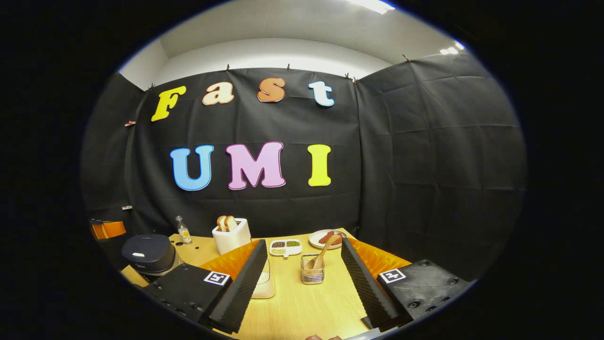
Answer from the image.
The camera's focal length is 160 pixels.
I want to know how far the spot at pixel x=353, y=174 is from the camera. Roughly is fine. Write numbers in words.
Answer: one hundred ten centimetres
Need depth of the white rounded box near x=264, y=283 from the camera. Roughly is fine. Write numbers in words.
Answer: thirty-two centimetres
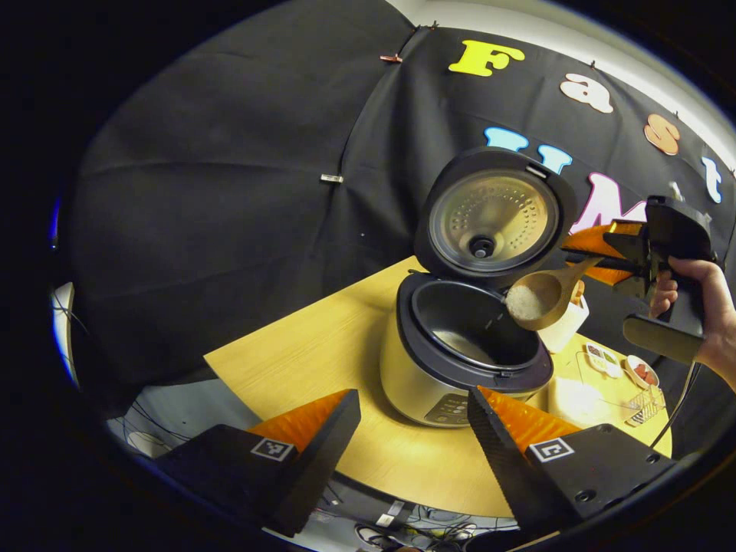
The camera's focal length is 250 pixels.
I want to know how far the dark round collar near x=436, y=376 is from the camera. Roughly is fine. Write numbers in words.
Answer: twenty-one centimetres
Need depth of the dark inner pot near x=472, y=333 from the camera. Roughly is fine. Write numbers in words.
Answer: forty centimetres
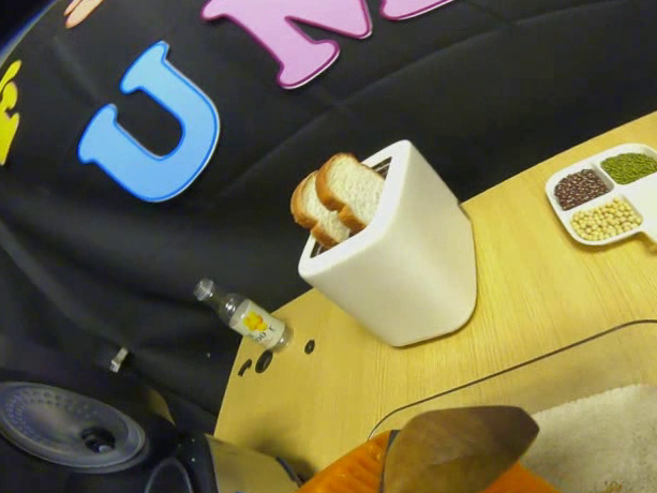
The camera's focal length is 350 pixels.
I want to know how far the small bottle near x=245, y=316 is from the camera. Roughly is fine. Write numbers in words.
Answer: fifty-four centimetres
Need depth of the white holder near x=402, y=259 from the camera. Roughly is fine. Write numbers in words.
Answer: twenty-eight centimetres
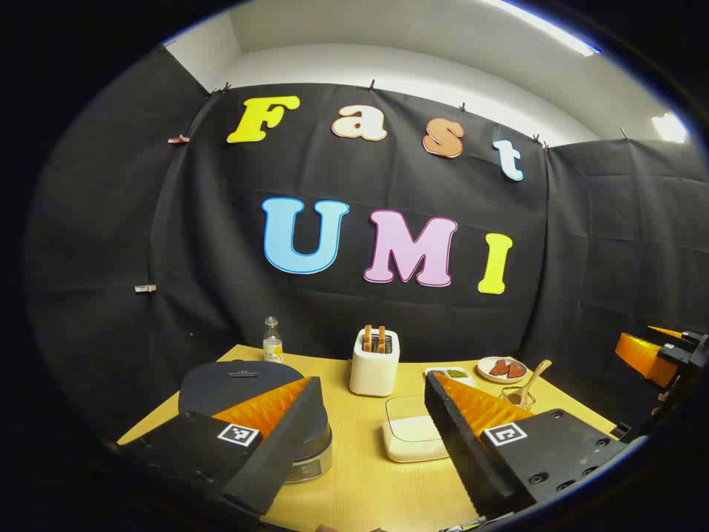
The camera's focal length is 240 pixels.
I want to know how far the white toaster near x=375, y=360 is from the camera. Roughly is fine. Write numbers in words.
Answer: fifty-five centimetres
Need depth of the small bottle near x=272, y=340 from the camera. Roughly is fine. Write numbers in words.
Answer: sixty-five centimetres
